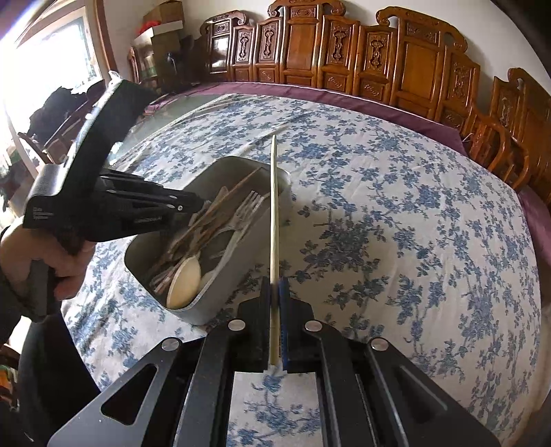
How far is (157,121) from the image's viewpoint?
0.611 metres

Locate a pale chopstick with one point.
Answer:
[274,206]

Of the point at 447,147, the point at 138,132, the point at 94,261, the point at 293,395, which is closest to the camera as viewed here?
the point at 293,395

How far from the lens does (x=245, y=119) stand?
49.8 cm

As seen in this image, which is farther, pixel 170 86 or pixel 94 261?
pixel 170 86

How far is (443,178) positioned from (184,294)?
482mm

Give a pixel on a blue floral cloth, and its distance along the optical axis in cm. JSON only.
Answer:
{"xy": [396, 224], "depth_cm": 26.2}

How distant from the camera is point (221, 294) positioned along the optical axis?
0.198 metres

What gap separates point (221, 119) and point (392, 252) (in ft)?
1.713

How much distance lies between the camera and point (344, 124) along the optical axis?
1.469ft

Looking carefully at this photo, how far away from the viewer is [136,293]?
0.736 ft

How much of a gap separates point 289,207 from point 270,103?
0.464 m

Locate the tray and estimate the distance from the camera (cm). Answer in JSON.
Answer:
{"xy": [220, 275], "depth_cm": 18.2}

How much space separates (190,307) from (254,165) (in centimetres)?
20.1

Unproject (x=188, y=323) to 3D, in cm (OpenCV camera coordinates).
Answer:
(-9.4, 9.9, 20.2)

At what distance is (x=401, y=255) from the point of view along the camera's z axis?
9.12 inches

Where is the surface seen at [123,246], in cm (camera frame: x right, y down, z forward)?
(-23.7, 2.2, 27.2)

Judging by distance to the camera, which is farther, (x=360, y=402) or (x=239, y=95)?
(x=239, y=95)

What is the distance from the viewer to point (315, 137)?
1.348 ft

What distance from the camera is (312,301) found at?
21.1 cm
